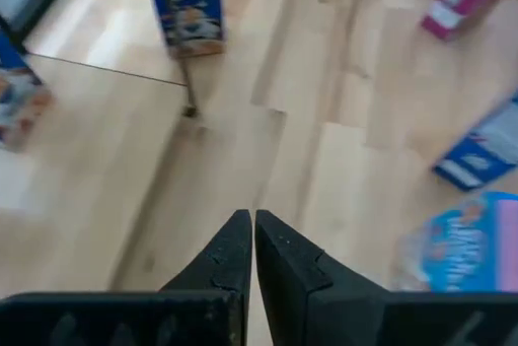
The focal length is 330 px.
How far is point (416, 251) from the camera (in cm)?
27.1
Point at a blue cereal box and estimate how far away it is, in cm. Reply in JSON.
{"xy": [196, 17], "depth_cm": 35.8}
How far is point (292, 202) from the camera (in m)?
0.326
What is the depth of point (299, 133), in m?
0.359
